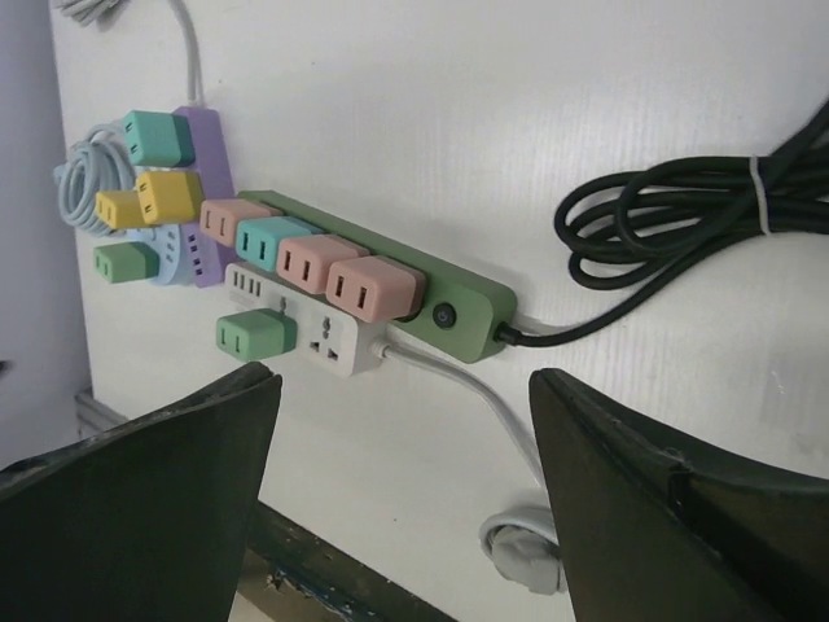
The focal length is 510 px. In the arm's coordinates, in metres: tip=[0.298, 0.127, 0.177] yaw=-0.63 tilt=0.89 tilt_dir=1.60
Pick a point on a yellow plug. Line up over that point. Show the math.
Yellow plug: at (171, 195)
Spot straight below the gripper: (589, 293)
Gap right in the image ≈ -0.323 m
Gap up in the image ≈ 0.052 m
Image right, in the arm's axes = (cos(yaw), sin(yaw)) = (cos(-0.63), sin(-0.63)) = (0.808, -0.589)
Image up, in the arm's axes = (-sin(yaw), cos(yaw)) = (0.589, 0.808)
Move = gap right × image right + gap up × image up = -0.323 × (0.808, -0.589) + 0.052 × (0.589, 0.808) = (-0.230, 0.232) m
Goal = tip + move = (0.298, 0.127) + (-0.230, 0.232) = (0.068, 0.359) m
Length of the move = √((-0.230)² + 0.232²) = 0.327 m
Lined up before moving (within 0.02 m)? 0.327 ≥ 0.02, so no
